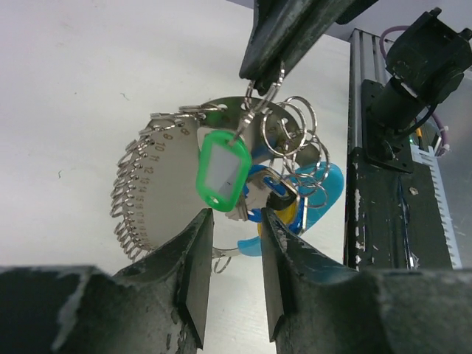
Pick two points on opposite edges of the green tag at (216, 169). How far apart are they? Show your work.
Actual size ≈ 2.0 cm
Edge pixels: (199, 164), (247, 178)
Apparent size = √((247 − 199)² + (178 − 164)²) = 50 px
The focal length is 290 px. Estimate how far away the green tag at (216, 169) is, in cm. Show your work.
Depth = focal length × actual size / apparent size = 290 × 2.0 / 50 = 11.6 cm
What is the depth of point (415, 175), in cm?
39.2
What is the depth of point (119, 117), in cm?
35.0
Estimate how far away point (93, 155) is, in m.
0.31
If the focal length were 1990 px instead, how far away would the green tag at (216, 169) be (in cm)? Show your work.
Depth = focal length × actual size / apparent size = 1990 × 2.0 / 50 = 79.6 cm
